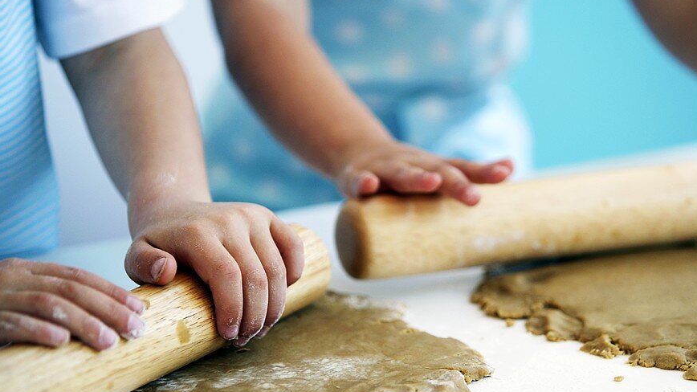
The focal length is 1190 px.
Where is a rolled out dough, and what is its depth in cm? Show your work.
Position in the image: (328, 370)
Opposite edges: (138, 391), (483, 359)
Apparent size = sqrt((483 - 138)**2 + (391 - 359)**2) = 346 px
Actual size ~ 17.0 cm
Depth = focal length * actual size / apparent size = 1190 * 17.0 / 346 = 58.5 cm
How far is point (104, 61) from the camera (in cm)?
69.3
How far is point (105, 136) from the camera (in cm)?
67.3
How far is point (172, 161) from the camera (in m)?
0.638
